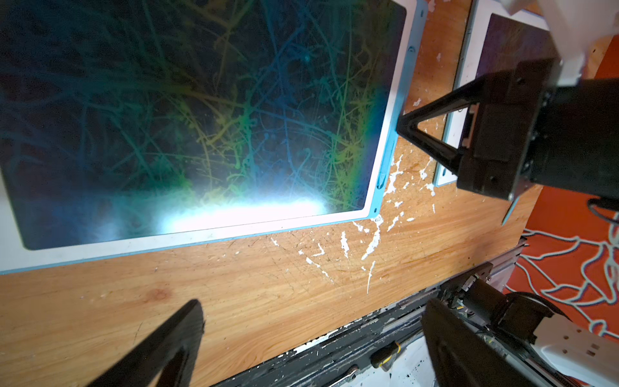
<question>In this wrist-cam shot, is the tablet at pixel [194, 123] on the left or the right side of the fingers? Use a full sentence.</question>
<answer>From the hand's current position, the tablet at pixel [194, 123] is to the left.</answer>
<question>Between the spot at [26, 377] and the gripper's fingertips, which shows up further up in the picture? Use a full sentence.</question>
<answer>The gripper's fingertips are further up in the picture.</answer>
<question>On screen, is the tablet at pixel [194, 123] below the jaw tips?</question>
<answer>No.</answer>
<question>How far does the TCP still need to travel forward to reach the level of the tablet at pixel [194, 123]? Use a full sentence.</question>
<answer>The forward offset of the tablet at pixel [194, 123] from the gripper's fingertips along the gripper's pointing direction is 7.2 centimeters.</answer>
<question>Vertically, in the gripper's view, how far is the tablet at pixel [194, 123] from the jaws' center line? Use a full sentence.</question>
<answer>In the gripper frame, the vertical correction needed to align with the tablet at pixel [194, 123] is 6.2 centimeters up.</answer>
